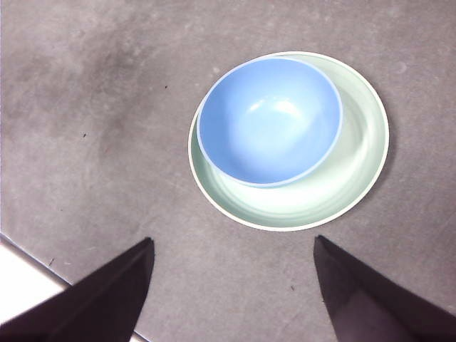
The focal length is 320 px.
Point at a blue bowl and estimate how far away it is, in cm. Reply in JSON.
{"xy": [269, 119], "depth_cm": 37.1}
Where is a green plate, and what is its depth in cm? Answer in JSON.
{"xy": [312, 201], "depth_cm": 32.1}
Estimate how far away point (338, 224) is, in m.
0.310
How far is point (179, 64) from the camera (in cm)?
42.7
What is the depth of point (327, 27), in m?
0.397
